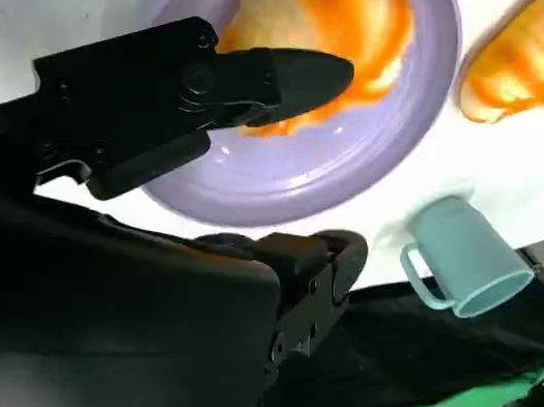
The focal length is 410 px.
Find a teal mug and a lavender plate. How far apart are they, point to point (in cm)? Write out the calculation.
Teal mug: pixel (476, 267), depth ≈ 36.6 cm
Lavender plate: pixel (252, 181), depth ≈ 27.6 cm
Gap across the image ≈ 20.9 cm
Depth gap = 36.6 − 27.6 = 9.0 cm
Distance = √(gap across the image² + depth gap²) = √(20.9² + 9.0²) = 22.8 cm
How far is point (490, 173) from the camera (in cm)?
40.1
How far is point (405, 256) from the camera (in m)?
0.391
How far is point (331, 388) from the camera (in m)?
0.715
